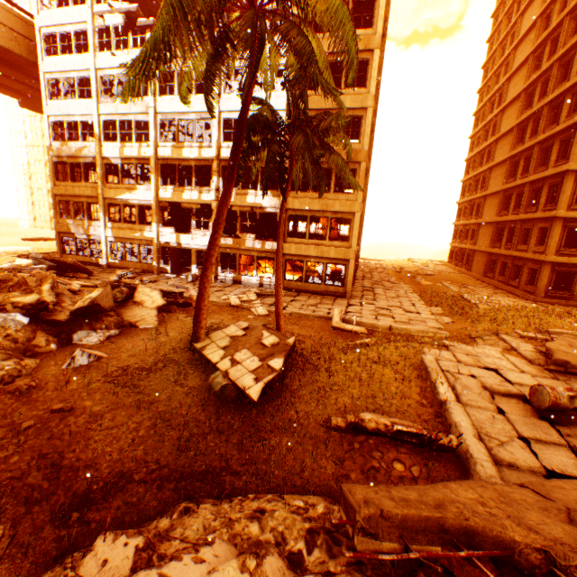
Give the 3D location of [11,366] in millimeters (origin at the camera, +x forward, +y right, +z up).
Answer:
(7328, -7042, -1981)

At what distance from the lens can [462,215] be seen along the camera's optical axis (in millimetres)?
40969

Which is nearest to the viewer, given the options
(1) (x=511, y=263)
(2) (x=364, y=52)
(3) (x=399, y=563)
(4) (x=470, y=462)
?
(3) (x=399, y=563)

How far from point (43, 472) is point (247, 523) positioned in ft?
11.9

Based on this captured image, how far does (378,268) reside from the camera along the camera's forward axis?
37.2 m

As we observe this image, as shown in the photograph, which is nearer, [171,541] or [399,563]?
[399,563]

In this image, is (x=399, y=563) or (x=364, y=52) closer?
(x=399, y=563)

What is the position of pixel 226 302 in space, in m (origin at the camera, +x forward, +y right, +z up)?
(16.19, -3.47, -0.78)

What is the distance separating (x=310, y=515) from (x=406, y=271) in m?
33.6

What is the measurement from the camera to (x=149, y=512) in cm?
460

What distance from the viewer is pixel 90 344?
917 centimetres

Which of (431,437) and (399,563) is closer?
(399,563)

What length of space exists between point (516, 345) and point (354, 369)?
286 inches

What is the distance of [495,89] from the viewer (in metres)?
33.7

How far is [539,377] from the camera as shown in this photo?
8.32 metres

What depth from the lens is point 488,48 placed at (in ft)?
128

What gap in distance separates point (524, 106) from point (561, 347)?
29206mm

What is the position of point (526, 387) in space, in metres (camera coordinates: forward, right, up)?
(7.67, 6.32, -2.63)

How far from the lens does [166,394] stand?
7.45m

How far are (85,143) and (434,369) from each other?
28182 millimetres

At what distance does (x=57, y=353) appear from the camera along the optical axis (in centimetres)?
845

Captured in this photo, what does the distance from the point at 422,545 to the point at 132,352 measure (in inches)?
347

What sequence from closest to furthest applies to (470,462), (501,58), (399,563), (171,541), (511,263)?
(399,563)
(171,541)
(470,462)
(511,263)
(501,58)
